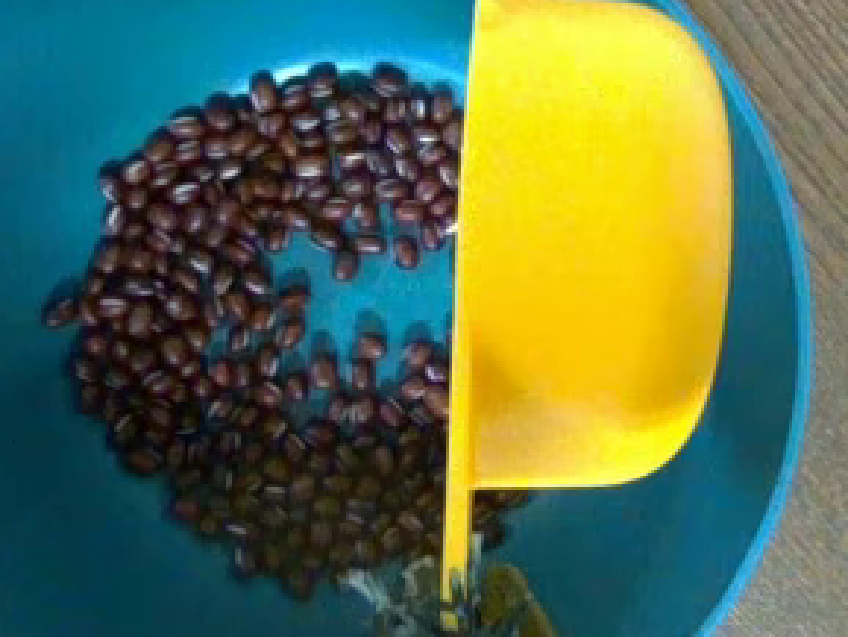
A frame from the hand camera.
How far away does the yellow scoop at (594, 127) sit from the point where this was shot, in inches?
Roughly 4.1in.

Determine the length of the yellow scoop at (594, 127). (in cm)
Approximately 5.7cm.

